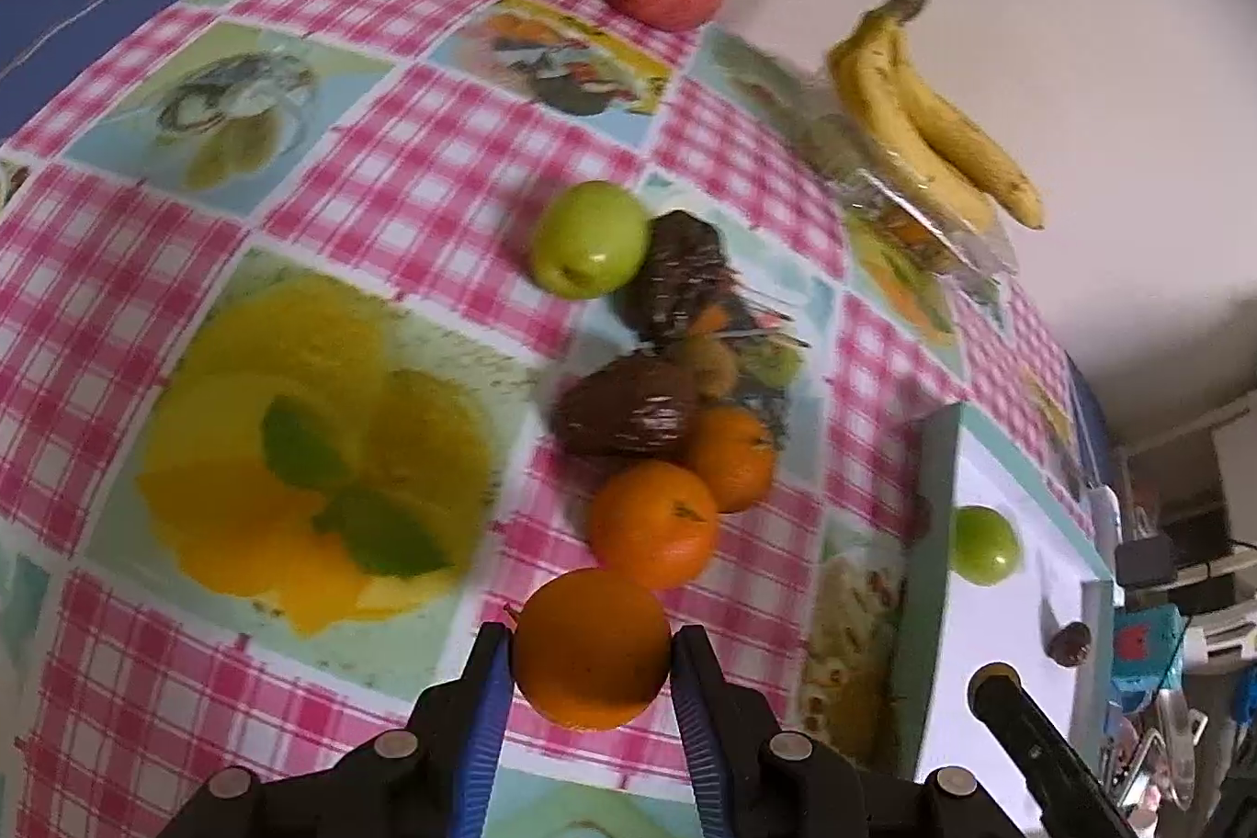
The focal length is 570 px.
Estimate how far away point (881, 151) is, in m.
0.252
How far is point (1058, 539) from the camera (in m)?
0.304
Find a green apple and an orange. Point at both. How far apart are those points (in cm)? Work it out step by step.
Green apple: pixel (588, 247), depth ≈ 17.1 cm
Orange: pixel (655, 521), depth ≈ 15.7 cm
Offset across the image ≈ 8.9 cm
Depth offset = 17.1 - 15.7 = 1.4 cm
Straight-line distance = √(offset across the image² + depth offset²) = √(8.9² + 1.4²) = 9.0 cm
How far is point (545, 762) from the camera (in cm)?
15.4
